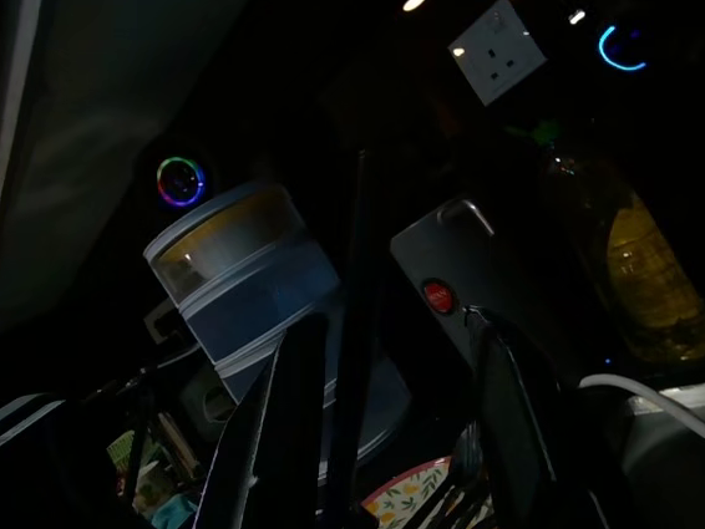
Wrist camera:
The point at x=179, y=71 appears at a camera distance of 68 cm.
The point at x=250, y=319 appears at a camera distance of 65 cm.
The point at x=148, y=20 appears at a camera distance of 54 cm.
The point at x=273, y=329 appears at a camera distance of 64 cm.
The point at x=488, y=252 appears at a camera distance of 51 cm.
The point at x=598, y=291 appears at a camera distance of 50 cm.
